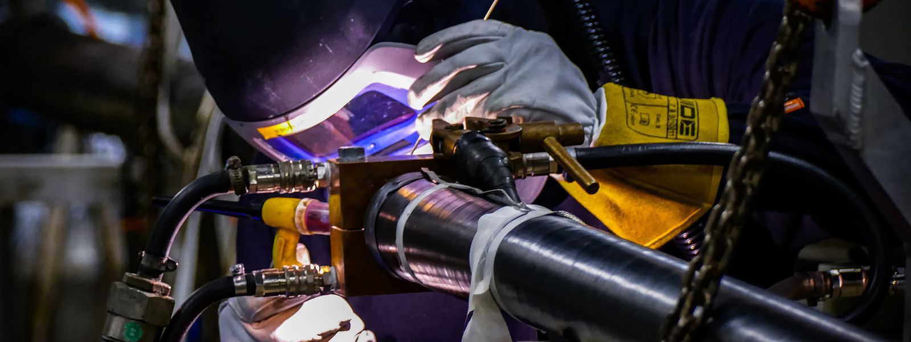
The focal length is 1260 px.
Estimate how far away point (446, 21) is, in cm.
131.8
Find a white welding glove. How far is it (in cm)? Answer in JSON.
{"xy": [501, 78], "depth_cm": 128.0}
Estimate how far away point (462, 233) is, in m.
0.922
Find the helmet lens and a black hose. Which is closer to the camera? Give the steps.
Helmet lens: pixel (355, 129), depth ≈ 134.8 cm
Black hose: pixel (780, 164), depth ≈ 111.0 cm
Compare the depths: 111.0 < 134.8
Answer: black hose
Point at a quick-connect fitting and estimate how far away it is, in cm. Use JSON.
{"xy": [292, 281], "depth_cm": 112.2}
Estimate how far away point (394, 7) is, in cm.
128.3
